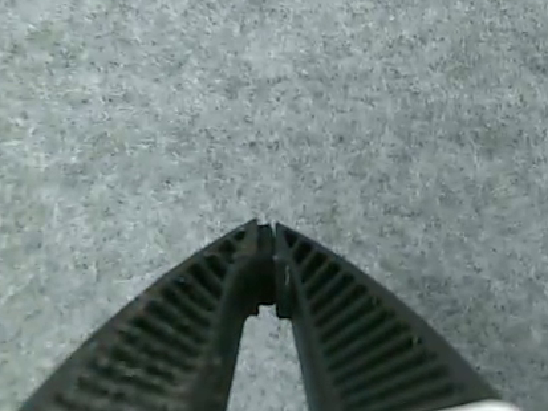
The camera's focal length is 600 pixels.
The camera sees the point at column 524, row 204 at a depth of 16.7 cm.
In camera coordinates, the point at column 51, row 236 has a depth of 17.0 cm.
By my estimate, the point at column 473, row 245 is 16.6 cm from the camera.
The distance between the lens and the point at column 258, row 211 is 16.9 cm.
